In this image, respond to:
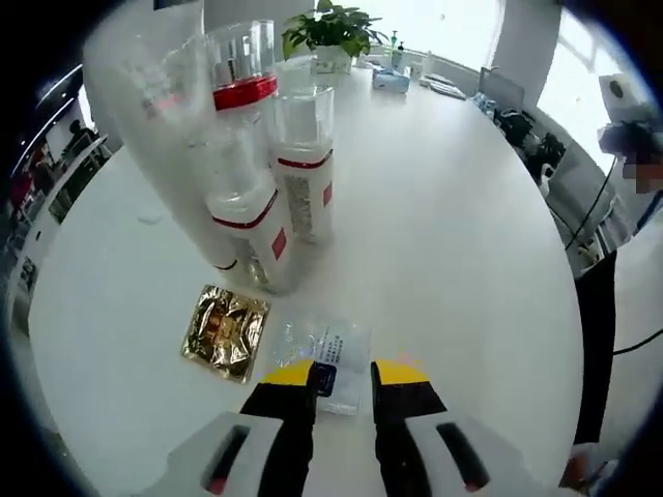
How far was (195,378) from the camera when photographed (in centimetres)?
12.0

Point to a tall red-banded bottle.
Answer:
[240,78]

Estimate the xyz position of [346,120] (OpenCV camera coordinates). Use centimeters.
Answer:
(0.9, -24.8, 32.5)

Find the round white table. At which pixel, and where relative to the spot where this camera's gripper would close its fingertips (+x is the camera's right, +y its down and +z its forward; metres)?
(466,259), offset (0.125, -0.054, 0.065)

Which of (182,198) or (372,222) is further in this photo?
(372,222)

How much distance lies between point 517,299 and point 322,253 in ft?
0.663

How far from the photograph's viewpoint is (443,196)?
9.23 inches

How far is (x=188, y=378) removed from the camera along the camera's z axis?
0.119 meters

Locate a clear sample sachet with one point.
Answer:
(323, 350)

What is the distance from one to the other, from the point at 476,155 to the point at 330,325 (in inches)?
15.10

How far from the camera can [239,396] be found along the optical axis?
0.120 metres

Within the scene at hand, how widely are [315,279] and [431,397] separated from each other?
12.2 cm

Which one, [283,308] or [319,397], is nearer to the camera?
[319,397]

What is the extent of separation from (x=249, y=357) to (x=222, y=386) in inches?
1.29

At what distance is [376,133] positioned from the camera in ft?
1.000

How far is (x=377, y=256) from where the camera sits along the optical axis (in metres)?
0.185

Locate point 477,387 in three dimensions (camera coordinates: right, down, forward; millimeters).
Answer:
(108, 99, 128)

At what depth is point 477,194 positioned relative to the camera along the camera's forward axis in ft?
0.805

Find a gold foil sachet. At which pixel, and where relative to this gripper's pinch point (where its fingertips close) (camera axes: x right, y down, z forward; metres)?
(224, 331), offset (-0.084, 0.001, 0.015)

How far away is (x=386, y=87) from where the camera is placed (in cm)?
46.3

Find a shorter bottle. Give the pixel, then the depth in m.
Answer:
[249,223], 0.089 m

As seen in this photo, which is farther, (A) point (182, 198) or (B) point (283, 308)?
(B) point (283, 308)
